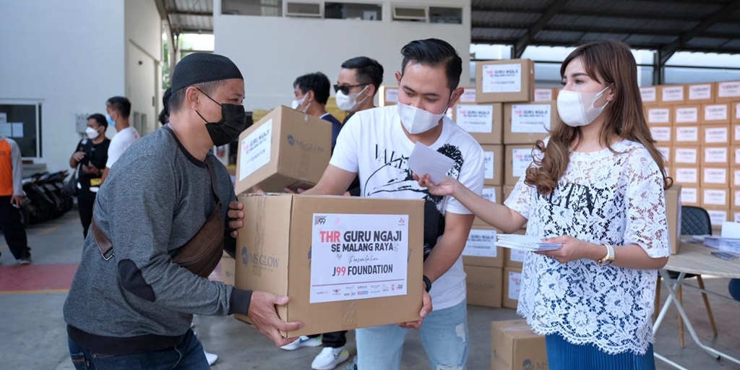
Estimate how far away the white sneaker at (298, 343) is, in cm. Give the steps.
Edges: (280, 347), (322, 340)
True span across the view ≈ 27.2 cm
Span in pixels = √((322 − 280)² + (347 − 340)²) = 43 px
Focal length ≈ 550 px
Distance from the camera = focal length × true span ÷ span in pixels = 550 × 27.2 ÷ 43 = 347.9 cm
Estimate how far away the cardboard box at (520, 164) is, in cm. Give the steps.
Edges: (512, 144), (512, 185)
True span across the view ≈ 31.9 cm
Span in pixels = 185 − 144 = 41 px
Distance from the camera = focal length × true span ÷ span in pixels = 550 × 31.9 ÷ 41 = 427.9 cm
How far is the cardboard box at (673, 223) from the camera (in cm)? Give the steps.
Edges: (673, 185), (673, 254)
True span across the view ≈ 34.0 cm
Span in pixels = 254 − 185 = 69 px
Distance from the camera = focal length × true span ÷ span in pixels = 550 × 34.0 ÷ 69 = 271.0 cm
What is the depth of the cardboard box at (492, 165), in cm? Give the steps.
Edges: (492, 144), (493, 185)
True span across the view ≈ 32.2 cm
Span in pixels = √((493 − 492)² + (185 − 144)²) = 41 px
Distance from the camera = focal length × true span ÷ span in pixels = 550 × 32.2 ÷ 41 = 432.0 cm
